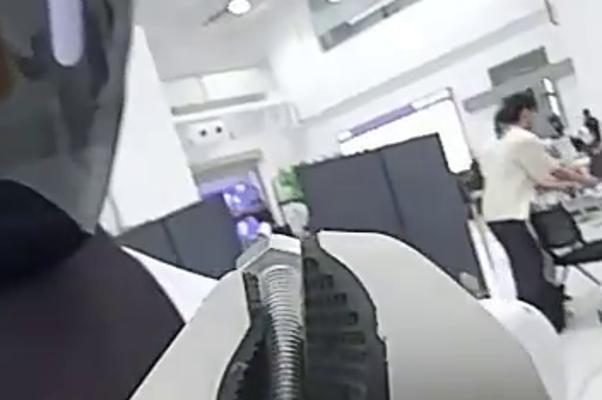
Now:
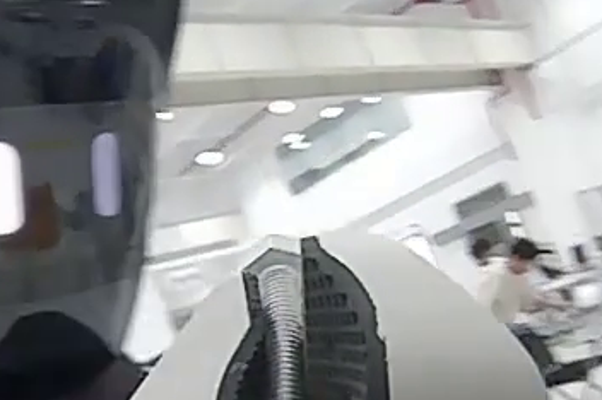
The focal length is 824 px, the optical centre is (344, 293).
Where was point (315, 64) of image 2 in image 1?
out of view
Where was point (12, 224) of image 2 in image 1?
out of view
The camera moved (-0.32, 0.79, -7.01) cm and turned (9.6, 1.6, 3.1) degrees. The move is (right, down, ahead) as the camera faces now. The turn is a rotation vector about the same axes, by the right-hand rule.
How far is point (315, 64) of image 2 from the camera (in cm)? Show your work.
In image 1: out of view, so can't triangulate
Depth ~ 666.8 cm
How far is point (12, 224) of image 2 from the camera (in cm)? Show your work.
In image 1: out of view, so can't triangulate
Depth ~ 33.3 cm
